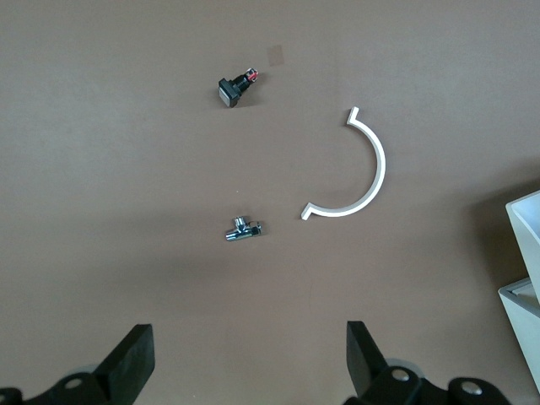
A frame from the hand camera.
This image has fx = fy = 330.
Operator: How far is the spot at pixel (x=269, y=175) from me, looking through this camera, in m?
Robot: Approximately 0.540 m.
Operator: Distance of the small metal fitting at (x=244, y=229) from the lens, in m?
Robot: Approximately 0.544 m.
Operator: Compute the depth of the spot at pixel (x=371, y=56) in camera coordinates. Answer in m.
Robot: Approximately 0.502 m.
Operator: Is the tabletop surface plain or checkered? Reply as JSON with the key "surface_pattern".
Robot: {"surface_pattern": "plain"}
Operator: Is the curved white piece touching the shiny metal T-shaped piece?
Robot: No, there is a clear gap between them.
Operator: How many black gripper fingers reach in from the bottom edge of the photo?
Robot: Two gripper fingers
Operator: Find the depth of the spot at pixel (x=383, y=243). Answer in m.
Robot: Approximately 0.555 m.
